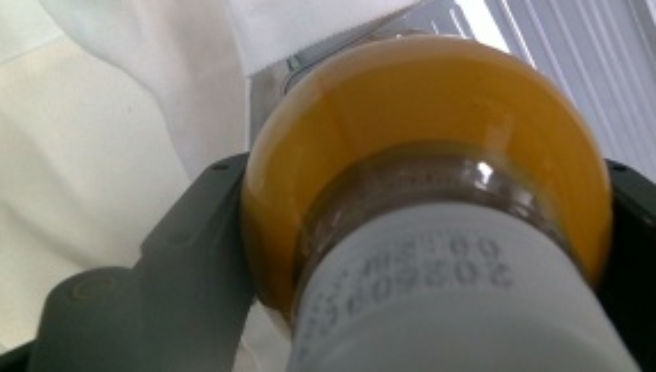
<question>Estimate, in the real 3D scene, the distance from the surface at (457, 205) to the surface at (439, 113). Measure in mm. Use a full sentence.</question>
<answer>A straight line from the surface at (457, 205) to the surface at (439, 113) would be 17 millimeters long.</answer>
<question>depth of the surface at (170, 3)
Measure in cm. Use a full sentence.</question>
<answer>In this image, the depth of the surface at (170, 3) is roughly 16.9 centimeters.</answer>
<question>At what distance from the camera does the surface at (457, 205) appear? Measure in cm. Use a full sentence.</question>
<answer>The estimated depth of the surface at (457, 205) from the camera is 6.6 centimeters.</answer>
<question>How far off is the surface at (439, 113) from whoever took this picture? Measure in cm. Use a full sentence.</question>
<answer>The distance between the lens and the surface at (439, 113) is 7.5 centimeters.</answer>
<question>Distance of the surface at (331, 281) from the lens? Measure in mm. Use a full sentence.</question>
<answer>From the viewpoint of this photo, the surface at (331, 281) is 62 millimeters away.</answer>
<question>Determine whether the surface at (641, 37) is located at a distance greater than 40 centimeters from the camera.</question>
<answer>No</answer>
